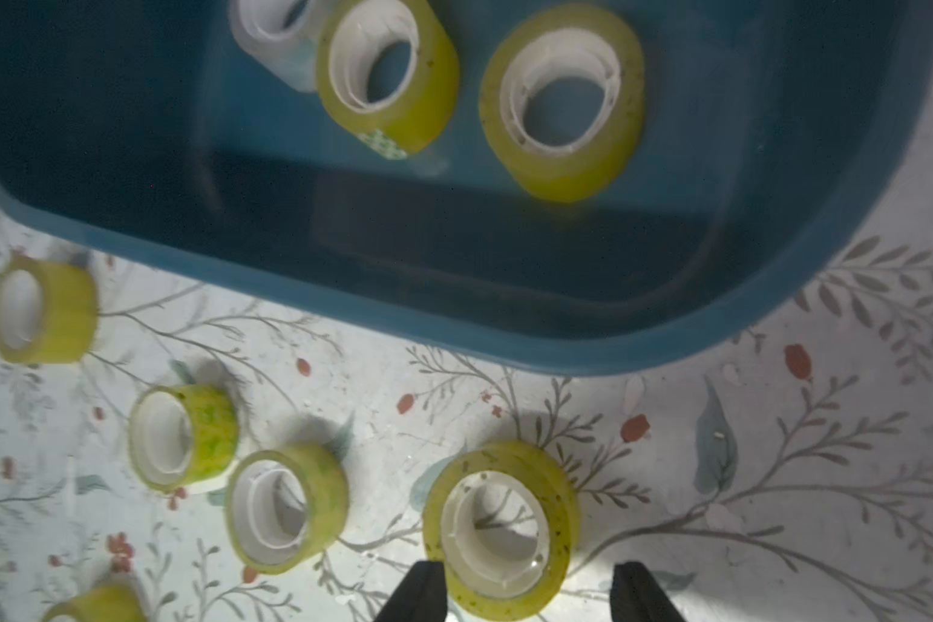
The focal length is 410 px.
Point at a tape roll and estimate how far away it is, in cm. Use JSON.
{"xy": [573, 41], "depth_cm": 11.9}
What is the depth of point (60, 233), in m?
0.109
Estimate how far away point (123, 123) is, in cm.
15.5
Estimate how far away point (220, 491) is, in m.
0.180
